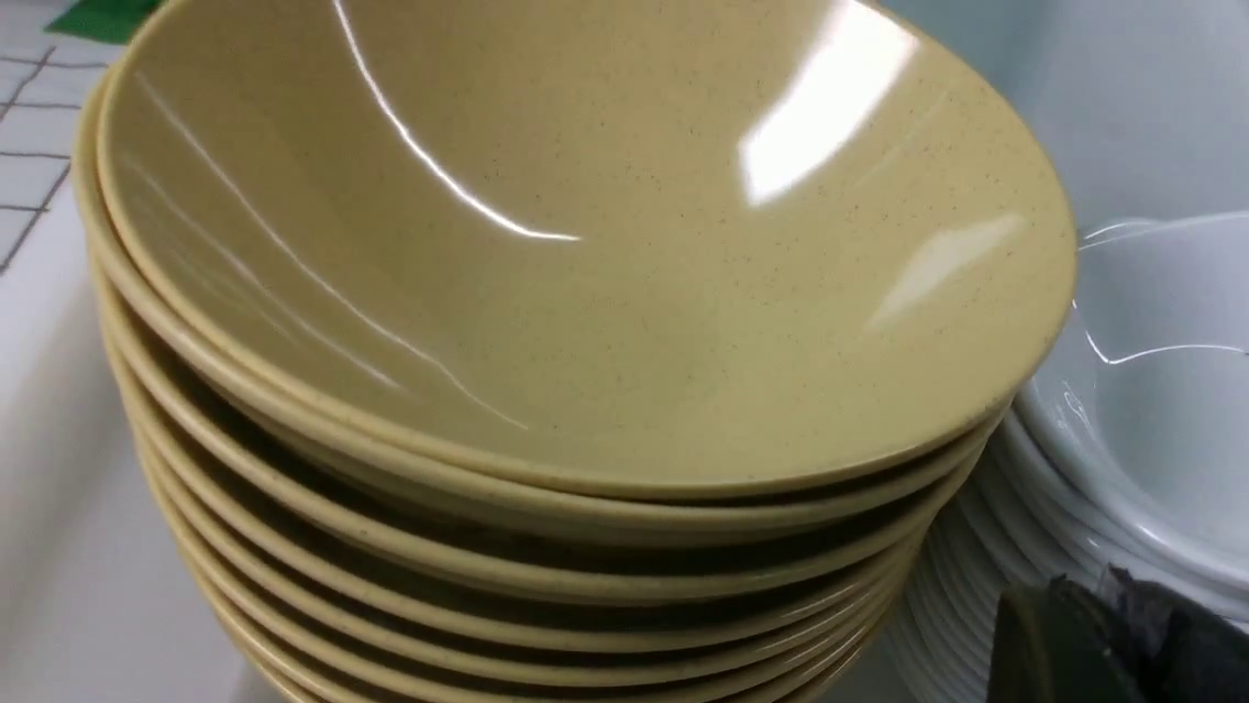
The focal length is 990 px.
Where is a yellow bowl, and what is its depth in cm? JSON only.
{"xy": [638, 251], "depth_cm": 31.5}
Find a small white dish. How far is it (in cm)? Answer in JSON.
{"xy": [1209, 403], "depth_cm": 28.0}
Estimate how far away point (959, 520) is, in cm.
26.9
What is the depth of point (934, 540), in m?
0.282
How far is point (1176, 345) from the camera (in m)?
0.287
